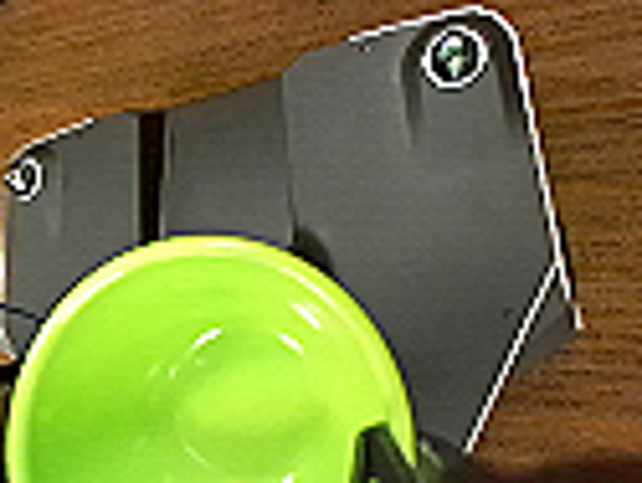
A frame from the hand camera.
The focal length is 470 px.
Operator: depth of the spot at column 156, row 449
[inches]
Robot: 6.3 in
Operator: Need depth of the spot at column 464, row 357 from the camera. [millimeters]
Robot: 379 mm
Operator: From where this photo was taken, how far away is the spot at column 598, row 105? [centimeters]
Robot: 48.8 cm
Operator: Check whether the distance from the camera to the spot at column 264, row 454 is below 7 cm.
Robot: no
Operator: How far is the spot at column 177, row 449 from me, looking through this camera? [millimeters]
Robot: 161 mm
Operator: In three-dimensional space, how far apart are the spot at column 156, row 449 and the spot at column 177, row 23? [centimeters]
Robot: 73.1 cm
